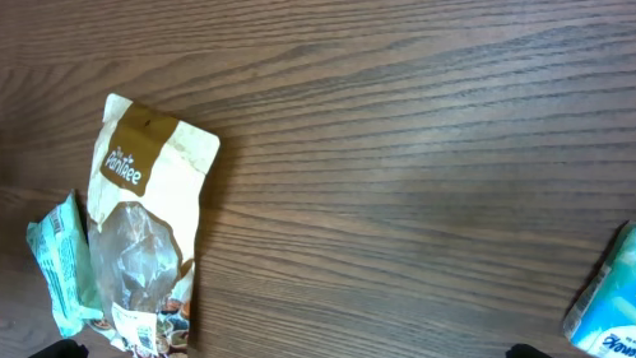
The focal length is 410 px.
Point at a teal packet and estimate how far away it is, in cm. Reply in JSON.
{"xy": [55, 237], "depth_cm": 39.4}
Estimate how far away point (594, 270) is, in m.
0.241
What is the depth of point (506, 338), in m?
0.266
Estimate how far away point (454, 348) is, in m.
0.281
